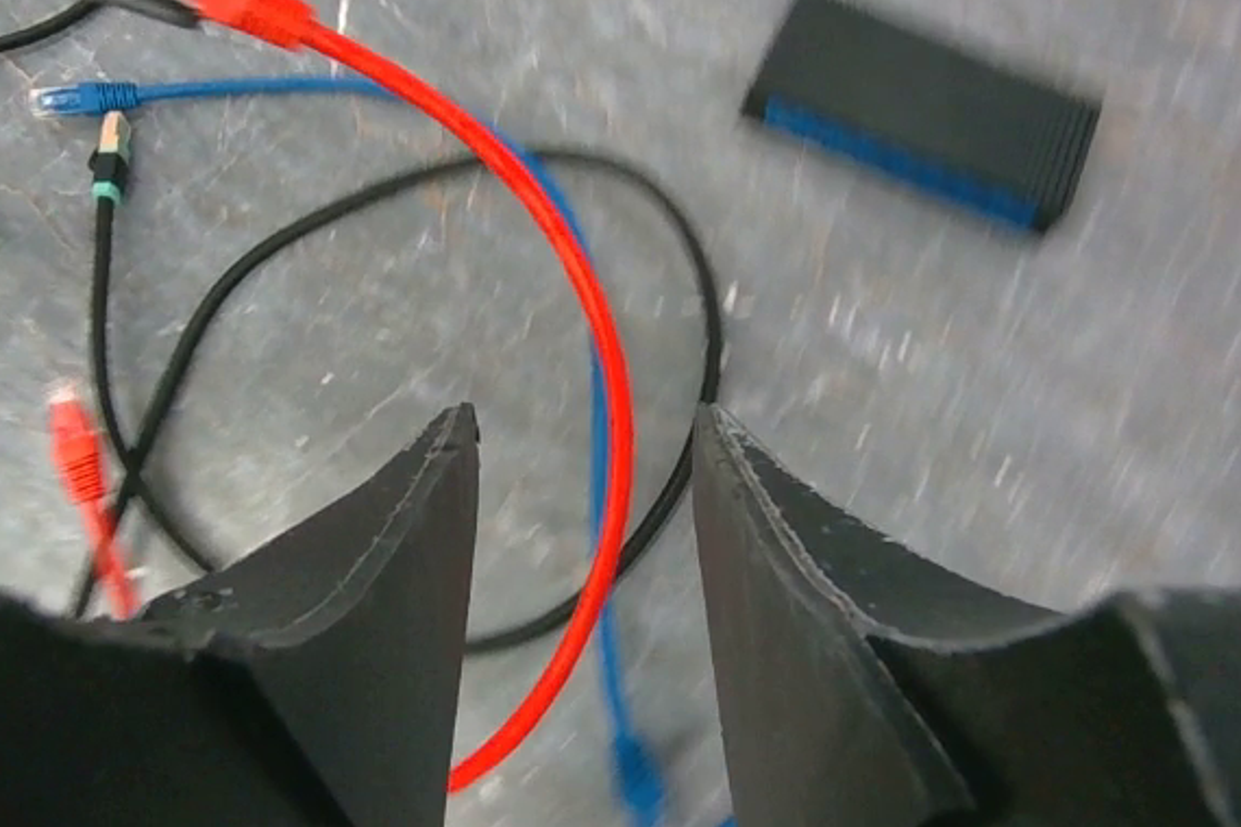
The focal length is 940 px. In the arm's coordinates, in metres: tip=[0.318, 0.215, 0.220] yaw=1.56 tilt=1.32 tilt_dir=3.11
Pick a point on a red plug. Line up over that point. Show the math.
Red plug: at (70, 421)
Spot straight below the gripper: (540, 607)
Gap right in the picture: about -0.182 m
Gap up in the picture: about 0.067 m
Picture right, in the arm's axes = (cos(yaw), sin(yaw)) = (cos(1.56), sin(1.56)) = (0.011, 1.000)
Picture up, in the arm's axes = (-sin(yaw), cos(yaw)) = (-1.000, 0.011)
Move = gap right * picture right + gap up * picture up = -0.182 * (0.011, 1.000) + 0.067 * (-1.000, 0.011) = (-0.069, -0.181) m
Goal = tip + move = (0.318, 0.215) + (-0.069, -0.181) = (0.249, 0.034) m
Distance to move = sqrt((-0.069)^2 + (-0.181)^2) = 0.194 m
Lined up before the move (within 0.02 m)? 0.194 >= 0.02, so no
